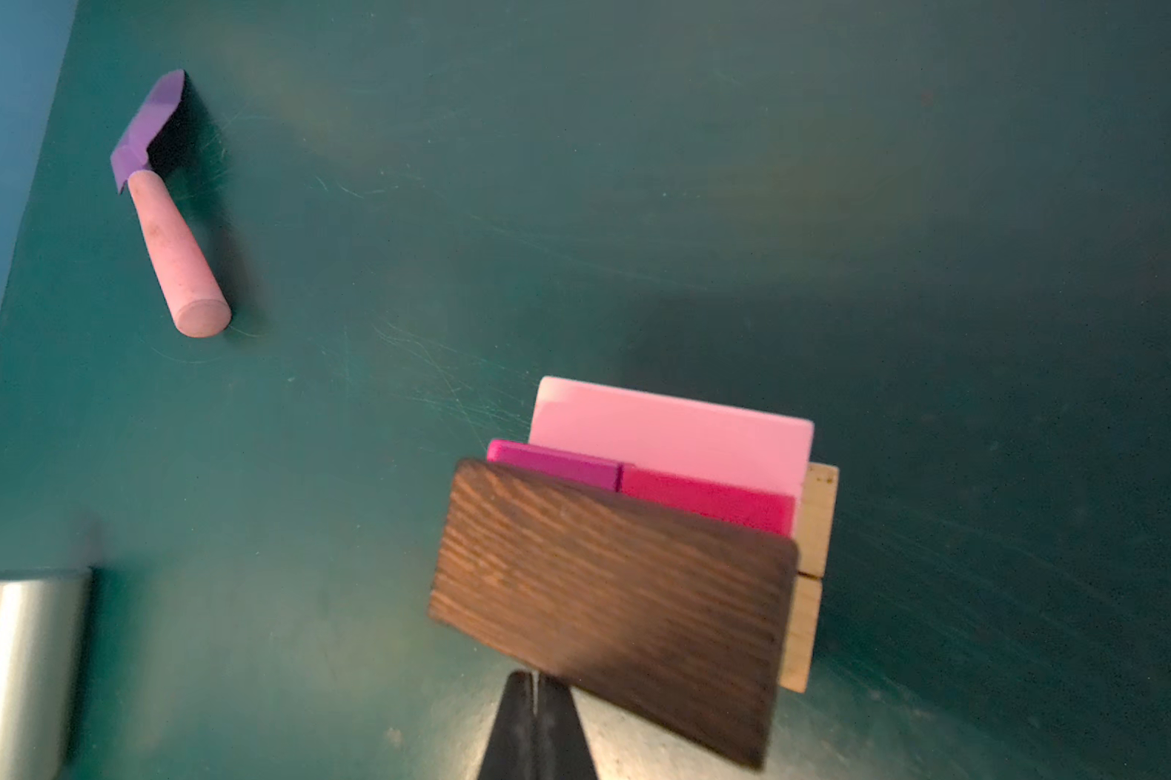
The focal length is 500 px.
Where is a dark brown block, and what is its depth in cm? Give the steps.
Pixel: (634, 597)
Edge pixels: (437, 566), (780, 655)
Apparent size = sqrt((780 - 437)^2 + (655 - 566)^2) = 354 px
Actual size ≈ 5.8 cm
Depth = focal length * actual size / apparent size = 500 * 5.8 / 354 = 8.2 cm
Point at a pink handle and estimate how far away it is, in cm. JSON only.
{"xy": [199, 310], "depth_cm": 24.9}
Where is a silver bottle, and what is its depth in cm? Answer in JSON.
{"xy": [7, 742], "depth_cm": 25.2}
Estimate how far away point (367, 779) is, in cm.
18.6
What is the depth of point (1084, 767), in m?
0.104
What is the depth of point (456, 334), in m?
0.195
